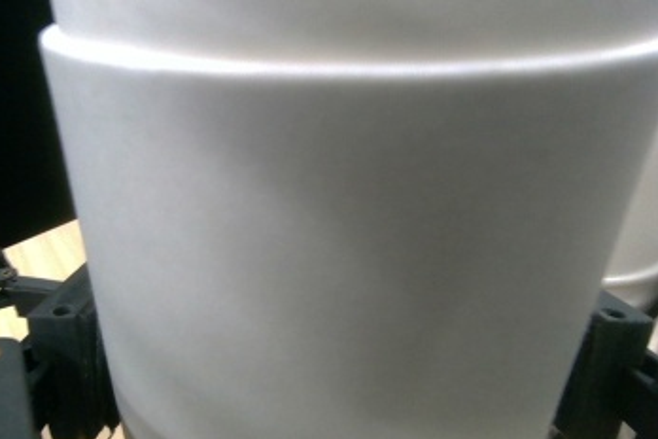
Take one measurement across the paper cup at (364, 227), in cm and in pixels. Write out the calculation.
True size ≈ 6.8 cm
Opposite edges: (82, 227), (619, 227)
Size in pixels = 619 - 82 = 537 px
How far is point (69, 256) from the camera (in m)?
0.442
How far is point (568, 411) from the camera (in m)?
0.074
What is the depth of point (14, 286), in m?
0.211
